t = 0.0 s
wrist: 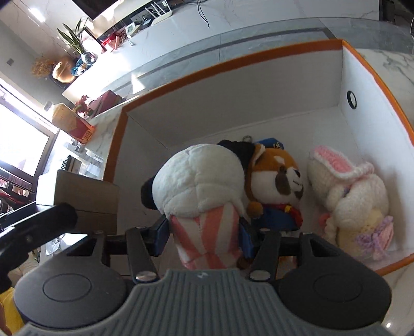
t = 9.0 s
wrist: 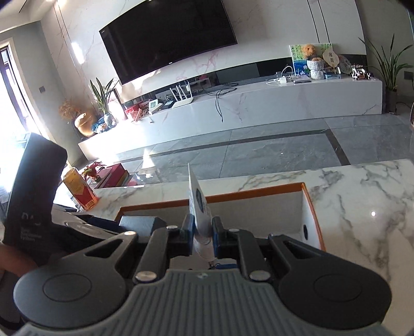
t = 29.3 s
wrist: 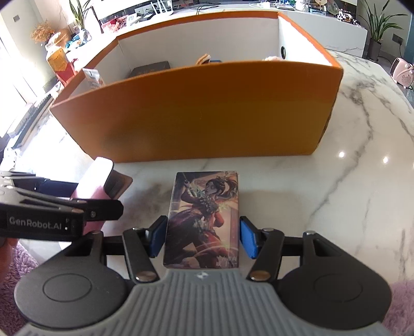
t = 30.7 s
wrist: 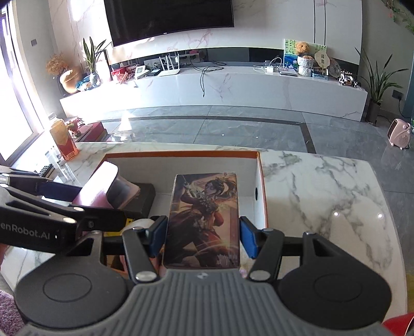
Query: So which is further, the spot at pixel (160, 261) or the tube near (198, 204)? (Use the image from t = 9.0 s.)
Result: tube near (198, 204)
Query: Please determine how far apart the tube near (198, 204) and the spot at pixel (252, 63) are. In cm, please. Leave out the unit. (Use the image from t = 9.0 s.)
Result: 170.6
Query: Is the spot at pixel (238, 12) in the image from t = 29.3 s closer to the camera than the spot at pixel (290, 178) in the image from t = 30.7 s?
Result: Yes
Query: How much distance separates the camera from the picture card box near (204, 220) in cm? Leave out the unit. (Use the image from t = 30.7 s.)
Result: 13.5
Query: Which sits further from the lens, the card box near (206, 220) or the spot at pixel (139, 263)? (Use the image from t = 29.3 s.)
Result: card box near (206, 220)
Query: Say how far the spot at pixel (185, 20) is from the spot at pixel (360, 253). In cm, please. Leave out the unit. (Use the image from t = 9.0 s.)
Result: 170.6
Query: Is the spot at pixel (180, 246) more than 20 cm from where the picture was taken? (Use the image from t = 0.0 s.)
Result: No
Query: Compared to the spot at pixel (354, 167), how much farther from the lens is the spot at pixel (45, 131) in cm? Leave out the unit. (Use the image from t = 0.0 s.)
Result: 179.2
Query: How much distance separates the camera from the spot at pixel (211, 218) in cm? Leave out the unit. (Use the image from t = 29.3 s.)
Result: 13.6
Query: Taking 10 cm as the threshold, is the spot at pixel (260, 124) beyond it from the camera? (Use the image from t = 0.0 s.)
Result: Yes
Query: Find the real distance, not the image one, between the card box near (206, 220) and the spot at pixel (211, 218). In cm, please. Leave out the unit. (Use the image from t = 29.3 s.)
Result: 0.4
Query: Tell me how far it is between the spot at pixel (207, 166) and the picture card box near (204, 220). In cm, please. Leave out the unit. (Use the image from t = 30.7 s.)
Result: 20.4
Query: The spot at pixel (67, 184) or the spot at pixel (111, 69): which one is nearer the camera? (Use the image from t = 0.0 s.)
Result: spot at pixel (67, 184)
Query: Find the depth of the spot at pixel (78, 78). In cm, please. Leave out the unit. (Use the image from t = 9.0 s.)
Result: 185.1
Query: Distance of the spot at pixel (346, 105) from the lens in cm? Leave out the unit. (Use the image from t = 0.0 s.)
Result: 19.2
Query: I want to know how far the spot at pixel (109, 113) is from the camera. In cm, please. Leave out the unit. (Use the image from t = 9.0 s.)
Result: 190.8
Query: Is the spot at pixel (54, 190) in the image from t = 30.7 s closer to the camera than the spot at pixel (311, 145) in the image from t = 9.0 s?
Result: Yes
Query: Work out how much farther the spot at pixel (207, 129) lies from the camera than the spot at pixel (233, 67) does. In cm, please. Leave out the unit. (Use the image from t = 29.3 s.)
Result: 5.8
